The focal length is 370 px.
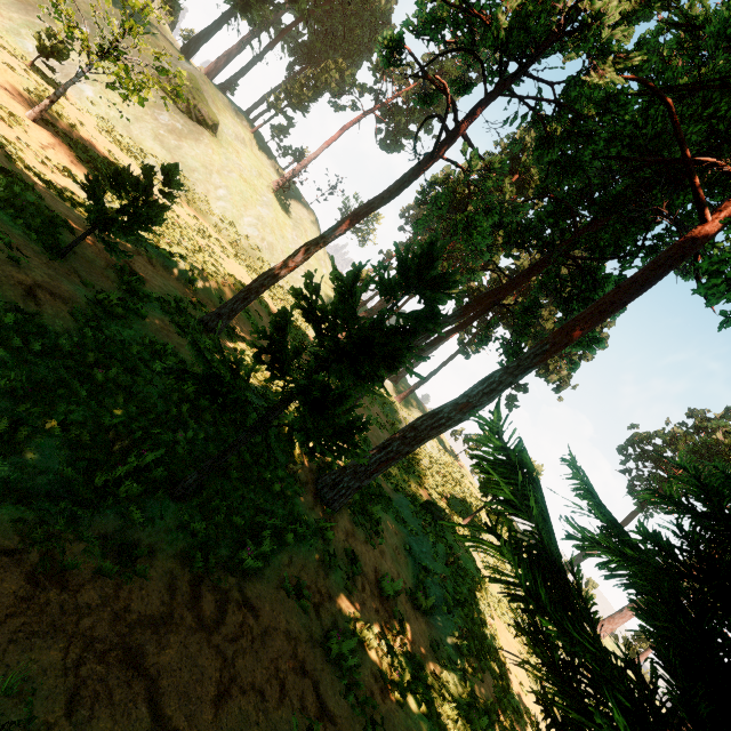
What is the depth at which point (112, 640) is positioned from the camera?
14.3 ft

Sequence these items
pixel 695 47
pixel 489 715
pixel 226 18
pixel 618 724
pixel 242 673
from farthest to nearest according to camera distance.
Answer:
1. pixel 226 18
2. pixel 695 47
3. pixel 489 715
4. pixel 242 673
5. pixel 618 724

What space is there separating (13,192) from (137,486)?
27.0 feet

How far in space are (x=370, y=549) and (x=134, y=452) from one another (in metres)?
8.11

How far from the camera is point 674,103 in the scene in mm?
11500

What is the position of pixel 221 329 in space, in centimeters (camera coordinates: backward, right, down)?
(-1374, -543, -135)

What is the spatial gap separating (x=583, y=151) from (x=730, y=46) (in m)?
4.10

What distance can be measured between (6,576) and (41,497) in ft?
4.10

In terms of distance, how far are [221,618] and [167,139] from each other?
4037 centimetres

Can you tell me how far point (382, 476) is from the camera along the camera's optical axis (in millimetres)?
18953

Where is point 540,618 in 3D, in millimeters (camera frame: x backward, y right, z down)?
(-1536, 737, 1063)

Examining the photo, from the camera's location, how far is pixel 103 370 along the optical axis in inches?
285

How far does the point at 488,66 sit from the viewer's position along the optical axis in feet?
45.0

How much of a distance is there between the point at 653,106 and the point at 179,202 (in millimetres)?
29885

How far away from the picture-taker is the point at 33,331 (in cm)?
672

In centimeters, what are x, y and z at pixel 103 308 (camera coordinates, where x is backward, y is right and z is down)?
(-870, -624, -135)

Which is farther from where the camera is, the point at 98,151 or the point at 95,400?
the point at 98,151

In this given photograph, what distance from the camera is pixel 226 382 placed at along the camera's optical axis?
16.8ft

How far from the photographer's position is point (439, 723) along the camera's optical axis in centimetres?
790

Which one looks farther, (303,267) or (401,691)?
(303,267)

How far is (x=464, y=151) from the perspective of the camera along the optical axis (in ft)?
39.1

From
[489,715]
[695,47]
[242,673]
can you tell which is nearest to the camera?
[242,673]

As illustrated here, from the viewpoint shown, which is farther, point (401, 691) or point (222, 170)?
point (222, 170)
